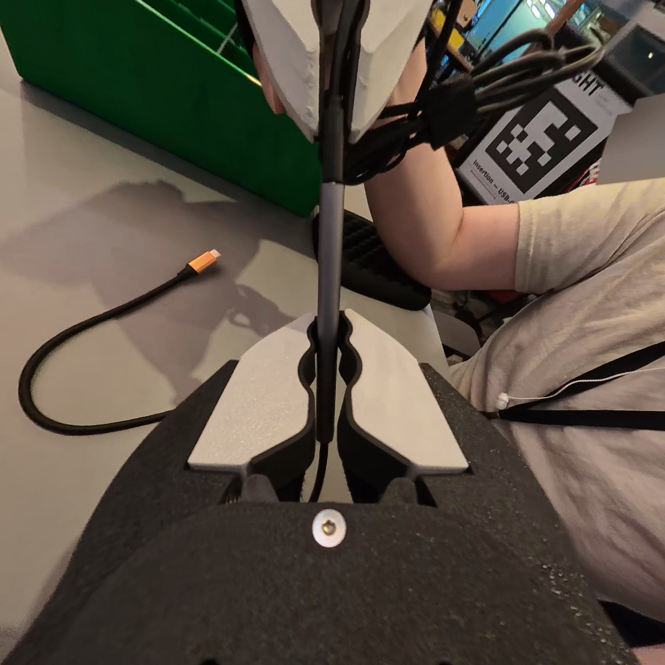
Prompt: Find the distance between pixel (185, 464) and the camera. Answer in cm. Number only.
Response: 6.3

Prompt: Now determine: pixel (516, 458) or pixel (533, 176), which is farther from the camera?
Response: pixel (533, 176)

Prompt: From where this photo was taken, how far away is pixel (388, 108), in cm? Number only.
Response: 11.5

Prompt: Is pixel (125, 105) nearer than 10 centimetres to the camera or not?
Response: no

